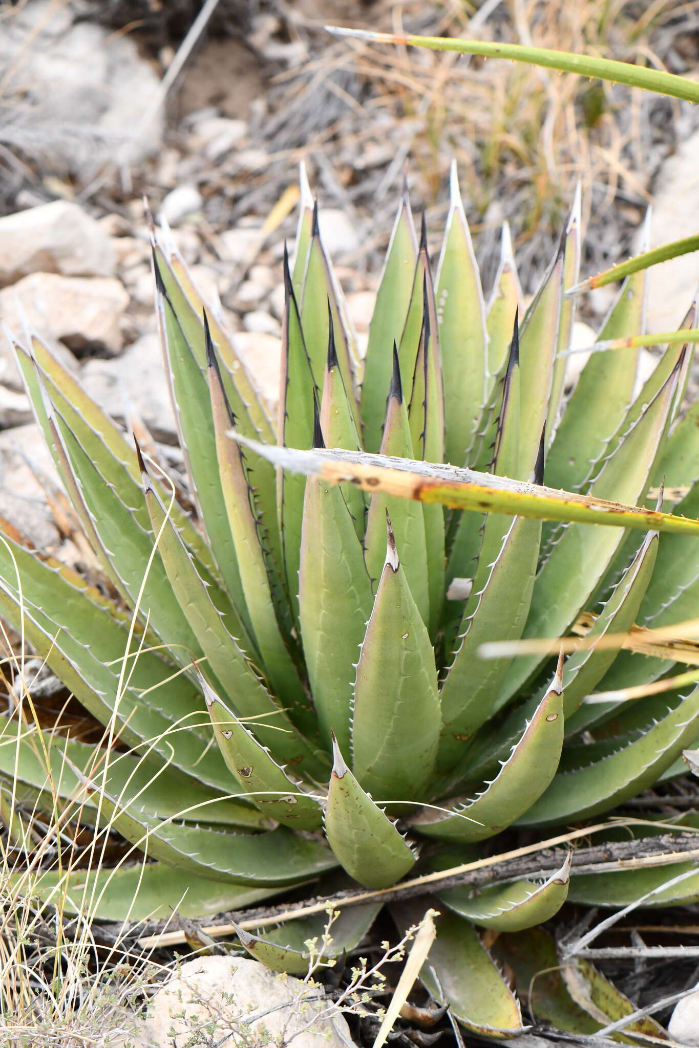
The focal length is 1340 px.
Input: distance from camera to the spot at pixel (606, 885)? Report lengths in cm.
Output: 94.8 cm
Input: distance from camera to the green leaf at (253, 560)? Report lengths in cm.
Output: 92.1 cm
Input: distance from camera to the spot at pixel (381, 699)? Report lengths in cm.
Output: 86.3 cm
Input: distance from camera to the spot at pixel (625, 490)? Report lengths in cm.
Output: 93.4 cm
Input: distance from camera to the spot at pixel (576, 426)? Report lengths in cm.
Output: 104.0 cm
